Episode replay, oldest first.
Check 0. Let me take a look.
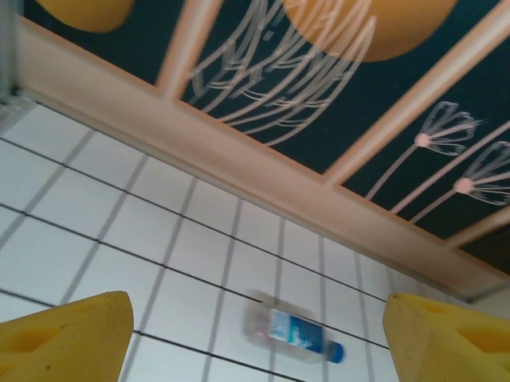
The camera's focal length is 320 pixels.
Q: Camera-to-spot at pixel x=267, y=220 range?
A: 0.640 metres
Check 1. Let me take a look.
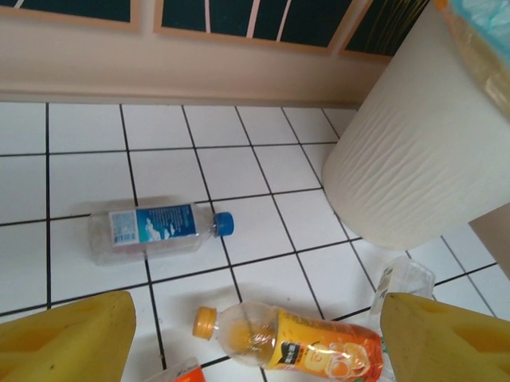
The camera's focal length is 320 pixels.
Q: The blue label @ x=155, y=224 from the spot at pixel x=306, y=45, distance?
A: 0.433 metres
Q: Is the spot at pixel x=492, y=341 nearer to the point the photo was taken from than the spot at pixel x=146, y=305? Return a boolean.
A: True
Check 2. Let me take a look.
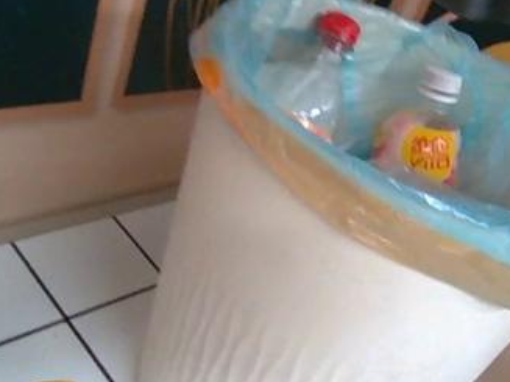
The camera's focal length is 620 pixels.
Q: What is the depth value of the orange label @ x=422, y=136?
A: 0.435 metres
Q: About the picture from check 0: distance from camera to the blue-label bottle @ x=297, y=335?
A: 0.455 metres
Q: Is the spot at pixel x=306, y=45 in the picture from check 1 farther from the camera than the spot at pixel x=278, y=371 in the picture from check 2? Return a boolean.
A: True
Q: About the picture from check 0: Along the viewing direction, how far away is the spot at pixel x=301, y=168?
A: 0.621 metres
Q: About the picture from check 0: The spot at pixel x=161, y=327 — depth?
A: 0.422 metres
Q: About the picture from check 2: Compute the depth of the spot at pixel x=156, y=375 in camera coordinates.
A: 0.432 metres
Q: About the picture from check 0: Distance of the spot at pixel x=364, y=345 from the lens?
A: 0.573 metres
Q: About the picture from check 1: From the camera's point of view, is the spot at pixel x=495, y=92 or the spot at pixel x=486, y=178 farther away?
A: The spot at pixel x=486, y=178
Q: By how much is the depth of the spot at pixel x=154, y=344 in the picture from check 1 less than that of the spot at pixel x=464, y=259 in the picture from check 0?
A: 0.438 metres
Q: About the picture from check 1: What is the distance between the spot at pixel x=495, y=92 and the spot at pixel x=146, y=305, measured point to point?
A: 0.401 metres
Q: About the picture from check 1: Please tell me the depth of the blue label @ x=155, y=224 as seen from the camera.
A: 0.345 metres
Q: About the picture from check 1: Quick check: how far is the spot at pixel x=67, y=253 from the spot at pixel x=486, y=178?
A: 0.459 metres
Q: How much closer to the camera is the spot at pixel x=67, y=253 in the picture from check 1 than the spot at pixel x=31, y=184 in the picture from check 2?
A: 0.256 metres
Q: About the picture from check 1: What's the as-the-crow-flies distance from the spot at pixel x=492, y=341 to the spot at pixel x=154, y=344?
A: 0.327 metres
